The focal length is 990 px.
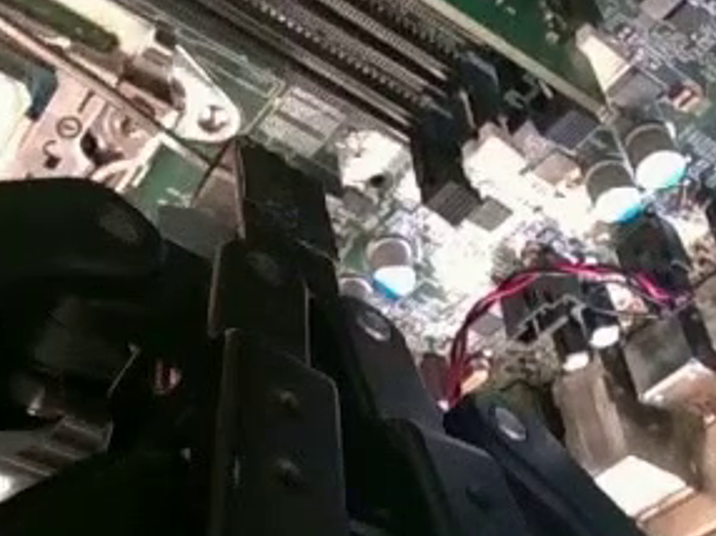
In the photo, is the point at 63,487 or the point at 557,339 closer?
the point at 63,487

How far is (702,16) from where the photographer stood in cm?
16.0

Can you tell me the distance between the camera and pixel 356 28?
155 mm

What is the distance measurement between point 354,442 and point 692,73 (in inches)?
3.86

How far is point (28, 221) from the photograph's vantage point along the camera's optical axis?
0.10 metres

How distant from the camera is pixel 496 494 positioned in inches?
3.75

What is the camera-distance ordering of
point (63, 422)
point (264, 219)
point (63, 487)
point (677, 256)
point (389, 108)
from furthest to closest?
point (677, 256) > point (389, 108) > point (264, 219) > point (63, 422) > point (63, 487)

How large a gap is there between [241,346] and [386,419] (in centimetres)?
1.7

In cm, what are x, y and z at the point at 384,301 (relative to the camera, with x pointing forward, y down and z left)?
(20.0, 0.7, -0.5)

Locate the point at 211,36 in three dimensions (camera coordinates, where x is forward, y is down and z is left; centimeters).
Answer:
(15.6, -3.7, 2.3)

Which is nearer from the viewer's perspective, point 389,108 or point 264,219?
point 264,219

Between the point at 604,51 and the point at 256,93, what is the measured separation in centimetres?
5.6

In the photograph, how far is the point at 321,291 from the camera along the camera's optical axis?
126 millimetres

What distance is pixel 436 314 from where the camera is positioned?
0.20m

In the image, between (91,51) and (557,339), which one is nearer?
(91,51)

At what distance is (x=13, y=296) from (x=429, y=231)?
0.343 ft

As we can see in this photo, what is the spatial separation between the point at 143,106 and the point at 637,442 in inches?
4.42

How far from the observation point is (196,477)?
8.1 cm

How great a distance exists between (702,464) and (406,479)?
5.01 inches

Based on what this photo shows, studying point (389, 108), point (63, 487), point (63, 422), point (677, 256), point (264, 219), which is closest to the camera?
point (63, 487)

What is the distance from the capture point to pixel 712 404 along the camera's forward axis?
0.20m

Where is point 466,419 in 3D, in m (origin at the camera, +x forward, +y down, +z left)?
(0.118, 0.018, -0.012)

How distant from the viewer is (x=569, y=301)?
7.45 inches
